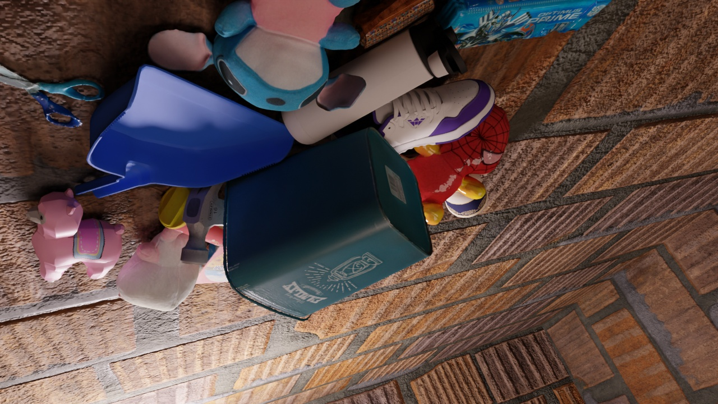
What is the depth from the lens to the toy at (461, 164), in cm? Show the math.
Edge pixels: (418, 190), (509, 132)
Physical size across the line of sight ≈ 17.3 cm
Size in pixels = sqrt((509 - 418)^2 + (190 - 132)^2) = 108 px
Focal length ≈ 510 px
Depth = focal length * physical size / size in pixels = 510 * 17.3 / 108 = 81.7 cm
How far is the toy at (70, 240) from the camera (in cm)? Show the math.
Edge pixels: (31, 237), (121, 237)
Physical size across the line of sight ≈ 12.3 cm
Size in pixels = 121 - 31 = 90 px
Depth = focal length * physical size / size in pixels = 510 * 12.3 / 90 = 69.7 cm
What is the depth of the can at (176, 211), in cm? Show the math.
Edge pixels: (159, 204), (223, 227)
Physical size across the line of sight ≈ 10.2 cm
Size in pixels = sqrt((223 - 159)^2 + (227 - 204)^2) = 68 px
Depth = focal length * physical size / size in pixels = 510 * 10.2 / 68 = 76.5 cm
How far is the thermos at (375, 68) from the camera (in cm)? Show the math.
Edge pixels: (283, 121), (455, 40)
Physical size across the line of sight ≈ 23.0 cm
Size in pixels = sqrt((455 - 283)^2 + (121 - 40)^2) = 190 px
Depth = focal length * physical size / size in pixels = 510 * 23.0 / 190 = 61.7 cm
